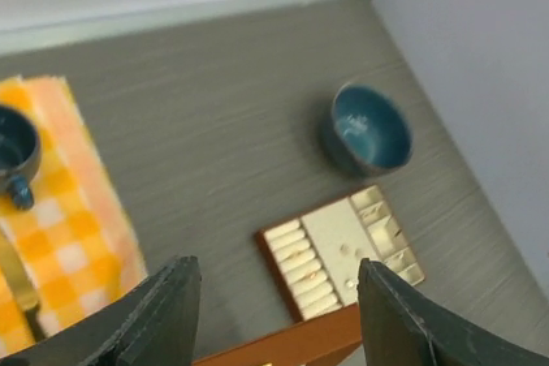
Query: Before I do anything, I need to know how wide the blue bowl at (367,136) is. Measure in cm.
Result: Somewhere near 13.0 cm.
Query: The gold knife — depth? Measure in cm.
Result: Roughly 48.6 cm from the viewpoint.
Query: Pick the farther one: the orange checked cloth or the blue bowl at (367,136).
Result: The blue bowl, it's more distant.
